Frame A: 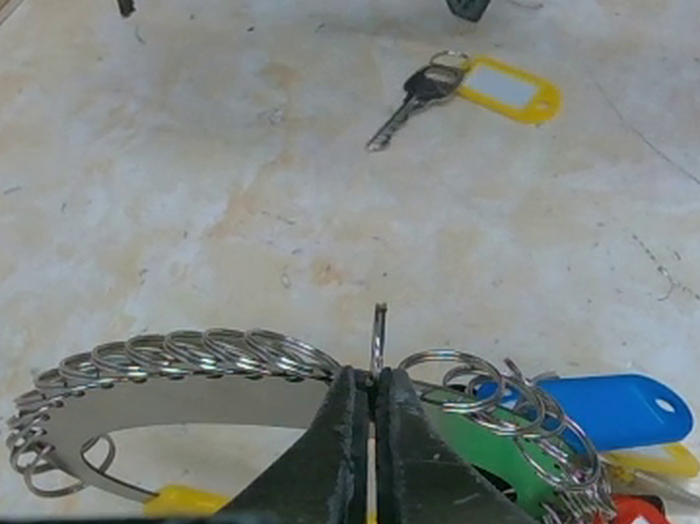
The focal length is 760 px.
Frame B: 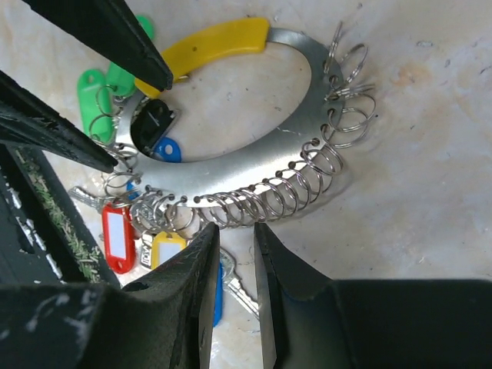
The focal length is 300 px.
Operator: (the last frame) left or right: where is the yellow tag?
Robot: left
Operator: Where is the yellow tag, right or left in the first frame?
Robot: right
